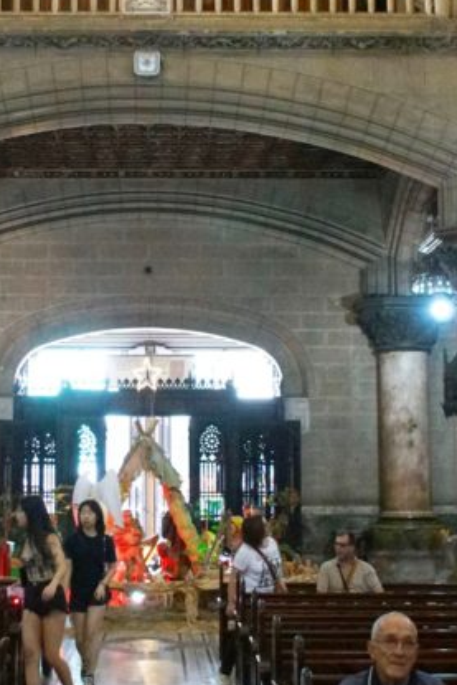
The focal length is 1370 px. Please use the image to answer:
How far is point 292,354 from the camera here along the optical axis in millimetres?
20769

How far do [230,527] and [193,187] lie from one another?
560cm

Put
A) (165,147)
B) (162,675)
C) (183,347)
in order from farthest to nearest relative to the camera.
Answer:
(183,347) → (165,147) → (162,675)

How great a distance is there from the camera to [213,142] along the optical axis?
60.0ft

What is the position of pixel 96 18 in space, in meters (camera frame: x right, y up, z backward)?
(-1.42, 3.47, -14.51)

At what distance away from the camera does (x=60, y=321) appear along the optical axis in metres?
20.7

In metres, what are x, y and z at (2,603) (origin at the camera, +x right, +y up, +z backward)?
(-1.54, -1.78, -9.33)

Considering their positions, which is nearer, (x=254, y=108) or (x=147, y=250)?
(x=254, y=108)

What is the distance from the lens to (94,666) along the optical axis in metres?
10.5

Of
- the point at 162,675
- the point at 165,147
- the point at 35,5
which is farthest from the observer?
the point at 165,147

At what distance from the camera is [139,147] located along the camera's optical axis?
61.2 feet

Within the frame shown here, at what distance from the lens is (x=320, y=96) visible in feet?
48.1

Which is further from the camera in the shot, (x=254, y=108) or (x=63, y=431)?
(x=63, y=431)

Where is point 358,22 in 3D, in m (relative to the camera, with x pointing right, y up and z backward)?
(1.40, 3.45, -14.67)

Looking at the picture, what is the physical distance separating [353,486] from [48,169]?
6.53 metres

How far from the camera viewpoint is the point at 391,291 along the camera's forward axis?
2013cm

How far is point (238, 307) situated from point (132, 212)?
217cm

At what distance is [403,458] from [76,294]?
17.9 feet

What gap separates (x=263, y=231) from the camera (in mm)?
20879

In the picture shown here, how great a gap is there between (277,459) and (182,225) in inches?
151

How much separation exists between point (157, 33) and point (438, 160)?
3.31 meters

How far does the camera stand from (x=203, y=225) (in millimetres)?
20889

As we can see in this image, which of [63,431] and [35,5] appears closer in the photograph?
[35,5]
